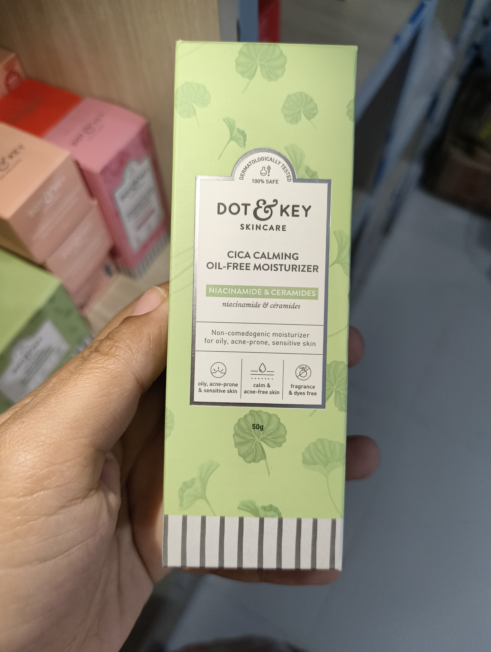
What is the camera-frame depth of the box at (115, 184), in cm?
30.8
